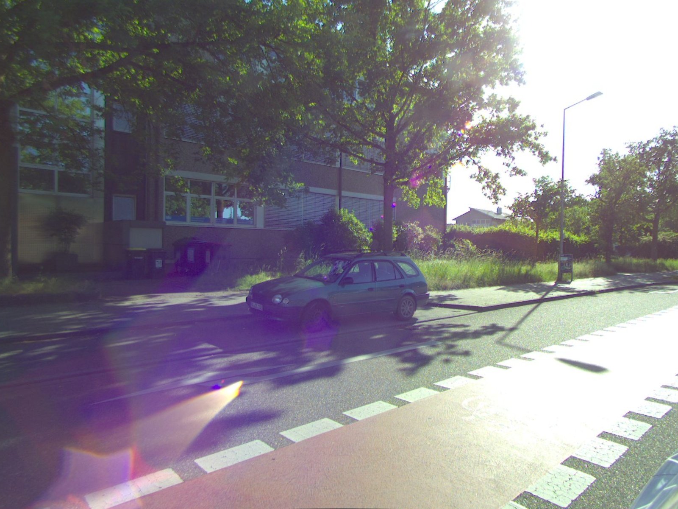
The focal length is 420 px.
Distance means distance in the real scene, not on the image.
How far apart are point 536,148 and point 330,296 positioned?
42.9 feet

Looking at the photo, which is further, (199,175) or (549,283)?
(199,175)

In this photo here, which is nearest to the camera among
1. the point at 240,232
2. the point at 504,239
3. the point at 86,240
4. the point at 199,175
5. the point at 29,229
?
the point at 29,229

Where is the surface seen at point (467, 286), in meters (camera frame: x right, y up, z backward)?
(4.77, -1.13, -15.54)

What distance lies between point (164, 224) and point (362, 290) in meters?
13.5

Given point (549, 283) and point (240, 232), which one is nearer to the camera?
point (549, 283)

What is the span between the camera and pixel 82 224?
16.7 meters

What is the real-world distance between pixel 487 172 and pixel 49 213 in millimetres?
17707

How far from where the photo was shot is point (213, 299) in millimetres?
10294

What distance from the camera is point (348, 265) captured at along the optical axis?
841 centimetres

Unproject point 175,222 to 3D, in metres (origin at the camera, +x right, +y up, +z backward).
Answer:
(-7.48, 1.42, -19.38)

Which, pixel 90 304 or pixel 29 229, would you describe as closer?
pixel 90 304

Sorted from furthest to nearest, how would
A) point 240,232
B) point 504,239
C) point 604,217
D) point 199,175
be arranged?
point 604,217 > point 504,239 > point 240,232 > point 199,175

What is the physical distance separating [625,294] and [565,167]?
7899 millimetres

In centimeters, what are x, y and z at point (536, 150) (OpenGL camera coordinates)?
(802, 406, -1691)

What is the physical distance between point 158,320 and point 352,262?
3.83 meters

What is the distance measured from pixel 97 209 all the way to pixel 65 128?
12.4 meters

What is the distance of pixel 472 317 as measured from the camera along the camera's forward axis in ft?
31.8

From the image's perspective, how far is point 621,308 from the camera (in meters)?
11.3

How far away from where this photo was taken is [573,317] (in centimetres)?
967

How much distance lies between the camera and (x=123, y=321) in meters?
7.61

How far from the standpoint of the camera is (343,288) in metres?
8.11

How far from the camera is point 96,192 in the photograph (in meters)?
17.0
